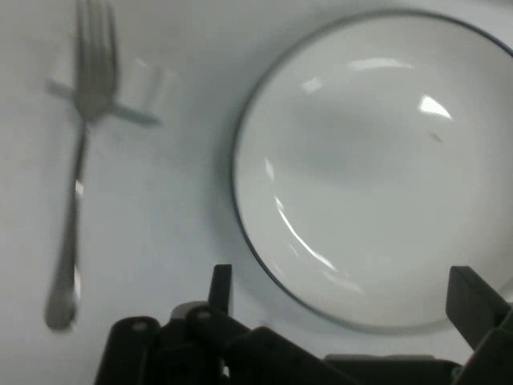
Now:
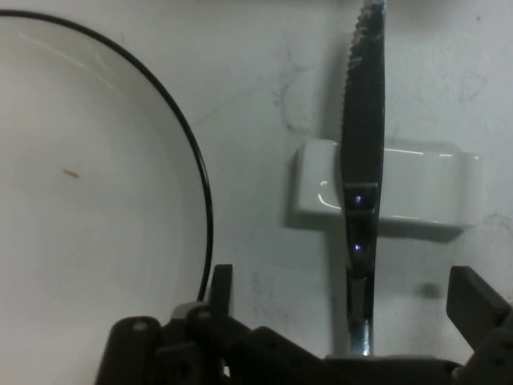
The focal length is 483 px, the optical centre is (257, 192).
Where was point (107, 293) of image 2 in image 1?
[444, 213]
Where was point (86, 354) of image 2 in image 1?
[425, 251]
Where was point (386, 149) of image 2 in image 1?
out of view
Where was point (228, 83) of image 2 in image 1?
out of view
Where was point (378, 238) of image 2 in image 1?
out of view
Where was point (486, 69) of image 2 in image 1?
out of view
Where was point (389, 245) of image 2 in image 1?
out of view
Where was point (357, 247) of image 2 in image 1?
out of view
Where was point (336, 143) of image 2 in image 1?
out of view
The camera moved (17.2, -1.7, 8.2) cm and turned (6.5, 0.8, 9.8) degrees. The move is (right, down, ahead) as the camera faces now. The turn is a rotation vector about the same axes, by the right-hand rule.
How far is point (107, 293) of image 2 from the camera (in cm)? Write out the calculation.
In image 1: (444, 213)
Lens distortion: small
Corrected for the turn = (444, 213) rotated by (-6.5, -0.8, -9.8) degrees = (443, 236)
Disparity in x = 443 - 107 = 336 px
Pixels from centre = 443 - 257 = 186 px
Depth = (focal length · move right - pixels from centre · move ahead) / disparity = (483 · 17.2 - 186 · 8.2) / 336 = (8307.6 - 1525.2) / 336 = 6782.4 / 336 = 20.2 cm
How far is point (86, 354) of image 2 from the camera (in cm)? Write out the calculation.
In image 1: (425, 251)
Lens distortion: small
Corrected for the turn = (425, 251) rotated by (-6.5, -0.8, -9.8) degrees = (433, 277)
Disparity in x = 433 - 86 = 347 px
Pixels from centre = 433 - 257 = 176 px
Depth = (focal length · move right - pixels from centre · move ahead) / disparity = (483 · 17.2 - 176 · 8.2) / 347 = (8307.6 - 1443.2) / 347 = 6864.4 / 347 = 19.8 cm
